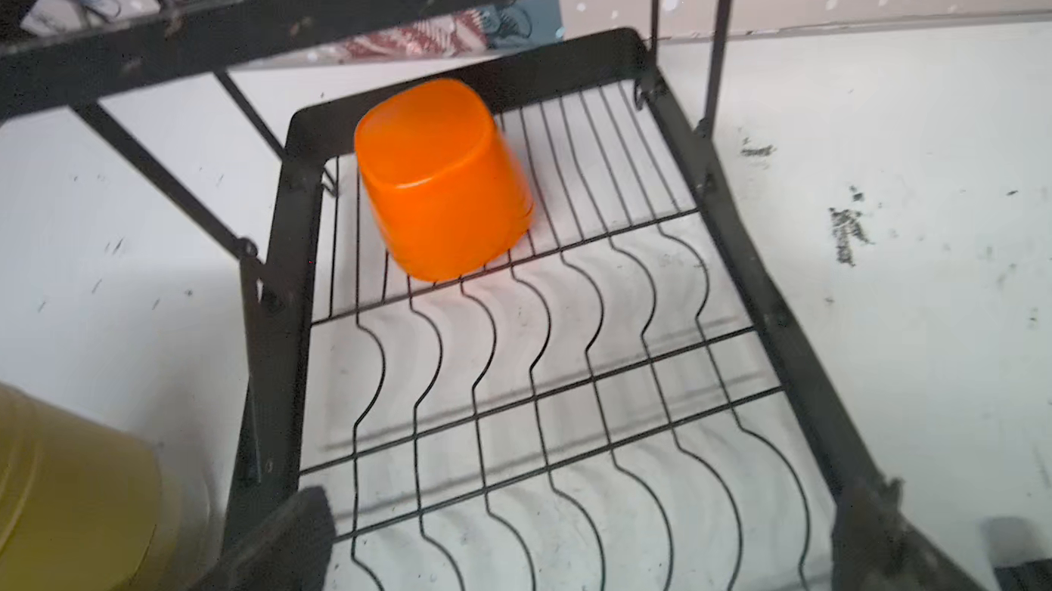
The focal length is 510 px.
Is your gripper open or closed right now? Open
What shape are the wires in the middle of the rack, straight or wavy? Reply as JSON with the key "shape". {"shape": "wavy"}
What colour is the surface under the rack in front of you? White with dark scuff marks
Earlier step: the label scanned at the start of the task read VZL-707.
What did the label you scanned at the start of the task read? The label read VZL-707.
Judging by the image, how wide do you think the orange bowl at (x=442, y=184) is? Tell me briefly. Approximately 9.0 centimeters.
